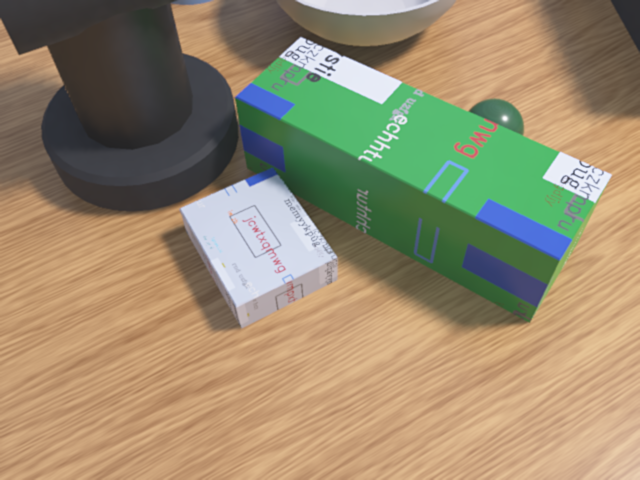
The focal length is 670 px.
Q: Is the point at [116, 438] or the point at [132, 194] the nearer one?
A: the point at [116, 438]
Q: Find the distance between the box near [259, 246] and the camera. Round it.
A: 0.41 meters
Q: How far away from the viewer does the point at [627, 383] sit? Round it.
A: 0.38 meters
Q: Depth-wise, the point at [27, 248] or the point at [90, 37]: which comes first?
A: the point at [90, 37]
